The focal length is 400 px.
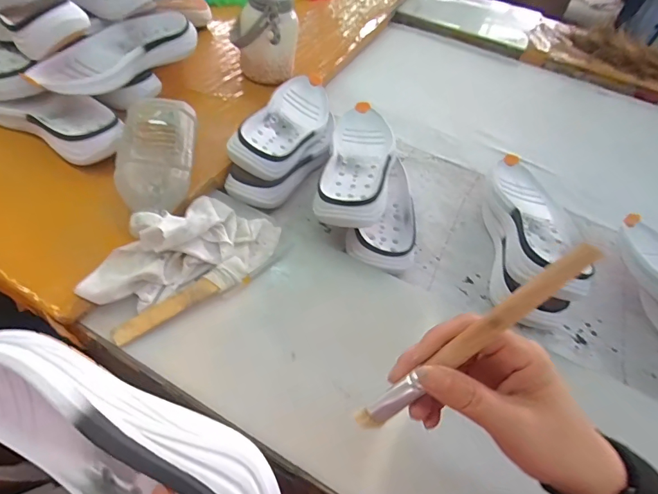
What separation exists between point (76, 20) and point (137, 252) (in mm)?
330

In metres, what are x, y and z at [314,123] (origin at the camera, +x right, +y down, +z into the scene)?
(-0.026, -0.204, 0.659)

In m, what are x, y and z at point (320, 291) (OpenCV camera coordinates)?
(-0.012, 0.055, 0.500)

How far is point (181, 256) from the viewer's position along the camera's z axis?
46.1 centimetres

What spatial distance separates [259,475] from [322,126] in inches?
22.09

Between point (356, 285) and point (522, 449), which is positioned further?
point (356, 285)

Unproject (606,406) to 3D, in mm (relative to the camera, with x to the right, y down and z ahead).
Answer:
(314, 183, 484)

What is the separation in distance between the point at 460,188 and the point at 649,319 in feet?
0.98

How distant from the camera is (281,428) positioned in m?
0.38

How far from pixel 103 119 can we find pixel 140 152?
113mm

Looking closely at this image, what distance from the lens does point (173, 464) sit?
209 mm

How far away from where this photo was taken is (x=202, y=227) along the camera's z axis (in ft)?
1.52

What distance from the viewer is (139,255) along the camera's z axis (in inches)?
17.20

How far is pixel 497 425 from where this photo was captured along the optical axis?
227mm

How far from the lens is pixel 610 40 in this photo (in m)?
0.83

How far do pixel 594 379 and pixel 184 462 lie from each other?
470 millimetres

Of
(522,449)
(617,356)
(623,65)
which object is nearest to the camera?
(522,449)

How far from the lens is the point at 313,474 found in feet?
1.24

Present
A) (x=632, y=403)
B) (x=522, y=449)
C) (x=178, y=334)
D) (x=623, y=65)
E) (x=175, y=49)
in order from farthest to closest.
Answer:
(x=623, y=65), (x=175, y=49), (x=632, y=403), (x=178, y=334), (x=522, y=449)

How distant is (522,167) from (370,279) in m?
0.33

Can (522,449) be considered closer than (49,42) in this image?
Yes

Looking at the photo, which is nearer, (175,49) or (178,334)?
(178,334)

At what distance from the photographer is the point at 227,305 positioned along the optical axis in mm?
440
